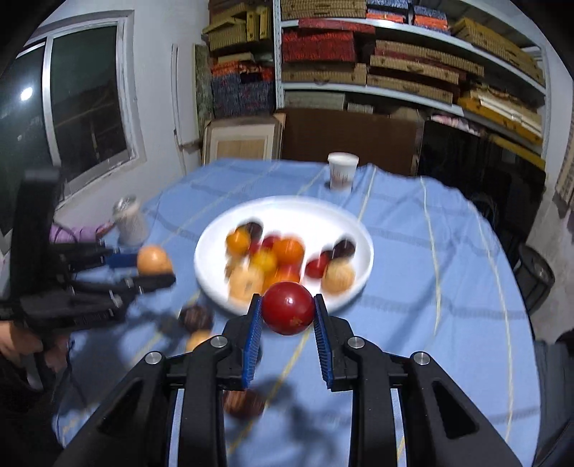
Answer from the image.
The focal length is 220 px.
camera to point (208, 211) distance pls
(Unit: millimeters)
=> Roughly 457mm.
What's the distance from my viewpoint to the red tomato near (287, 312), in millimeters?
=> Roughly 106mm.
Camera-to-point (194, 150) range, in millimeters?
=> Roughly 1501mm.
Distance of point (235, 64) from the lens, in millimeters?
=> Roughly 1209mm.
